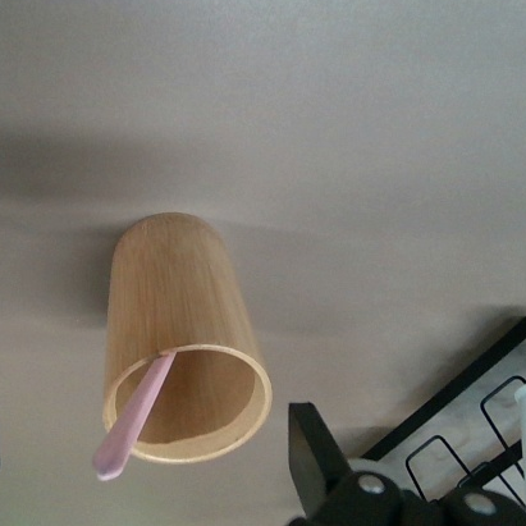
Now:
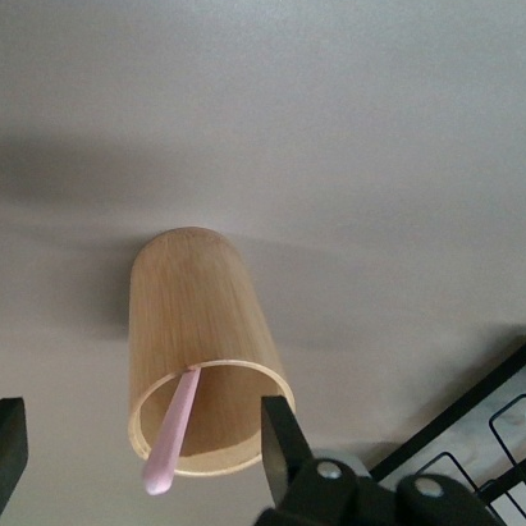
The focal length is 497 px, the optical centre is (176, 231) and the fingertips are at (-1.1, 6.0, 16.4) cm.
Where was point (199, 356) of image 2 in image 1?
[171, 341]
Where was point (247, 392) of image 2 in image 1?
[228, 378]
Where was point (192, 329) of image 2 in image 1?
[166, 314]
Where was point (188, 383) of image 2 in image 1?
[158, 368]
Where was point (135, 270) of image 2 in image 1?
[115, 257]
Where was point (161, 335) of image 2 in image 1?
[135, 321]
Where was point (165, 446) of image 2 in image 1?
[120, 433]
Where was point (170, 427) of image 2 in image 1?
[128, 414]
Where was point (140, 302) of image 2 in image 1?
[118, 289]
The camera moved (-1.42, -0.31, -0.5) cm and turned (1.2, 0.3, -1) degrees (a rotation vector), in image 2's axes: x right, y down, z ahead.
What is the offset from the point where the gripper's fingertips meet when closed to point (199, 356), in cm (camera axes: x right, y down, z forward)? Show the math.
Match in image 1: (171, 341)
Lens distortion: small
Without the rotation = (171, 341) rotated by (-1.2, -0.3, 1) degrees = (166, 352)
Shift in x = 166 - 199 = -33 px
Pixels from centre = 166 - 176 = -10 px
Depth = (focal length * move right - pixels from centre * move ahead) / shift = (497 * (-1.42) - (-10) * (-0.5)) / (-33) = (-705.74 - 5) / (-33) = -710.74 / (-33) = 21.5 cm
Right of the camera = (x - centre x) * depth / focal length = (199 - 176) * 21.5 / 497 = 1.0 cm
Down from the camera = (y - centre y) * depth / focal length = (356 - 231) * 21.5 / 497 = 5.4 cm
Offset = (right, down, depth) - fingertips = (1.0, 5.4, 21.5) - (-1.1, 6.0, 16.4) = (2.1, -0.6, 5.1) cm
Between the fingers? no
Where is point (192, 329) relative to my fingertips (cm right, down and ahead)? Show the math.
Match in image 1: (166, 314)
Lens distortion: small
Without the rotation = (166, 314) rotated by (-1.2, -0.3, 1) degrees = (162, 325)
Shift in x = 162 - 192 = -30 px
Pixels from centre = 162 - 176 = -14 px
Depth = (focal length * move right - pixels from centre * move ahead) / shift = (497 * (-1.42) - (-14) * (-0.5)) / (-30) = (-705.74 - 7) / (-30) = -712.74 / (-30) = 23.8 cm
Right of the camera = (x - centre x) * depth / focal length = (192 - 176) * 23.8 / 497 = 0.8 cm
Down from the camera = (y - centre y) * depth / focal length = (329 - 231) * 23.8 / 497 = 4.7 cm
Offset = (right, down, depth) - fingertips = (0.8, 4.7, 23.8) - (-1.1, 6.0, 16.4) = (1.9, -1.3, 7.4) cm
Between the fingers? no
